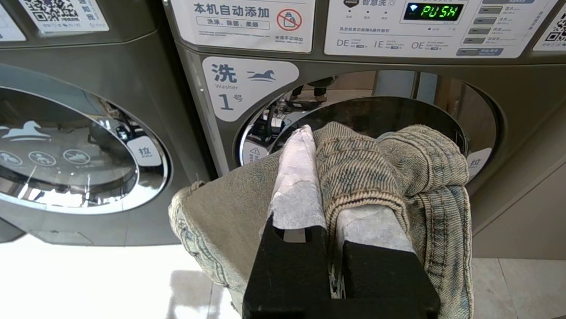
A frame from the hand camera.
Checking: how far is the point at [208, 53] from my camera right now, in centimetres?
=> 49.8 centimetres
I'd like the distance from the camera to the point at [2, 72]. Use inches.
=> 21.8 inches
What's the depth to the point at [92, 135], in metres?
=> 0.702 metres
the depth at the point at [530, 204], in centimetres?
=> 84.6 centimetres
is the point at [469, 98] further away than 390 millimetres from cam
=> Yep
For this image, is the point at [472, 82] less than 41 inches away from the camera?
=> Yep
